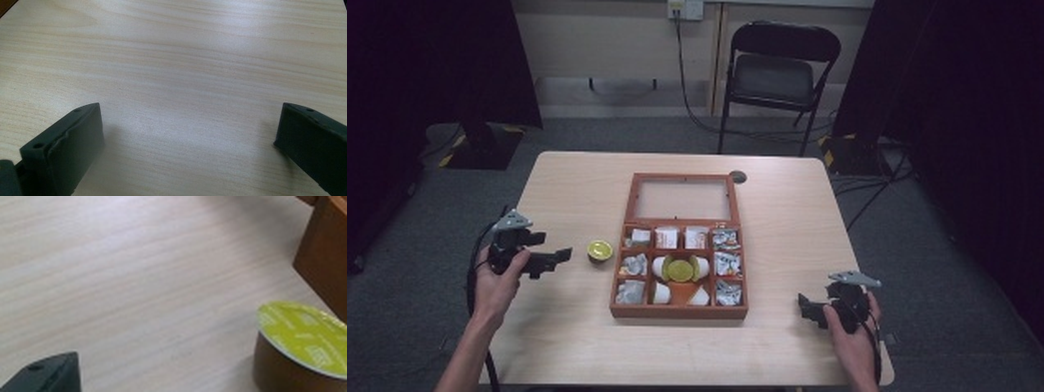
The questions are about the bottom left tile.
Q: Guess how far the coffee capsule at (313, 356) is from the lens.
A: 0.170 m.
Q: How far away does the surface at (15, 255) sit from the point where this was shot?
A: 0.239 m.
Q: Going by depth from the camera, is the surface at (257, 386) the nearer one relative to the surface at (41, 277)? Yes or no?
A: Yes.
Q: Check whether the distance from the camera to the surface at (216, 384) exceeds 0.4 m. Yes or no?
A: No.
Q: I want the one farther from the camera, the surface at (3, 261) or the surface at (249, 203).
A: The surface at (249, 203).
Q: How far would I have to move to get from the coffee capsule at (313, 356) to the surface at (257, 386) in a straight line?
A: 0.036 m.
